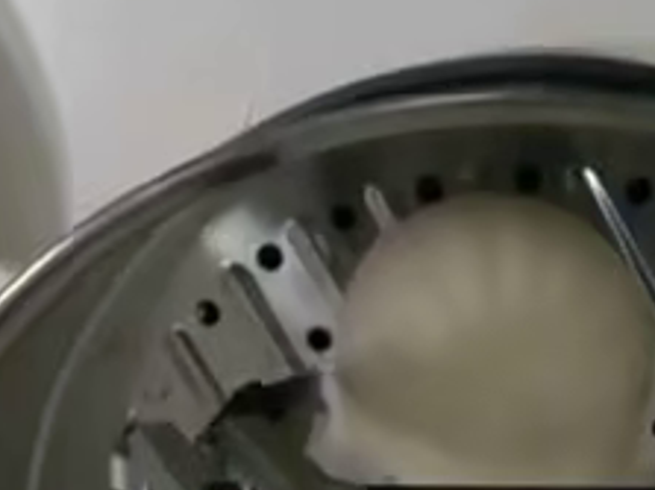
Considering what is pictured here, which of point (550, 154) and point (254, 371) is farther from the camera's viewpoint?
point (254, 371)

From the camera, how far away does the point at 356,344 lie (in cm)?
23.8

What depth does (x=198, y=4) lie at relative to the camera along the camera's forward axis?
39.2 centimetres

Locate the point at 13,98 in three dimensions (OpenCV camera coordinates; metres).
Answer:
(-0.129, -0.062, 0.417)

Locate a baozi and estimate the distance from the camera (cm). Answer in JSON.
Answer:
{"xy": [494, 330], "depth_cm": 22.4}

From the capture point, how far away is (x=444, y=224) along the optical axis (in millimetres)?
232

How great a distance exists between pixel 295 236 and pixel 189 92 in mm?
166

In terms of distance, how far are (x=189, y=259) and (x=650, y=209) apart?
121mm

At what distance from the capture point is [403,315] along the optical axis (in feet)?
0.724

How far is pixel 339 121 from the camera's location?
177mm

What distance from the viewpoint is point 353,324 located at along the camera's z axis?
0.235m

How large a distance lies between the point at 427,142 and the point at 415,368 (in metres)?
0.056

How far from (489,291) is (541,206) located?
25 millimetres

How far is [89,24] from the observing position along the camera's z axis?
1.322 ft

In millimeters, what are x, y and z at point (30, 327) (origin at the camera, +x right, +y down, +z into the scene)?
(-58, 16, 202)

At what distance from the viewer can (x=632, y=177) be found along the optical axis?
23.2cm

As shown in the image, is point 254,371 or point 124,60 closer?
point 254,371

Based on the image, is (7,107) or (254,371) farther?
(7,107)
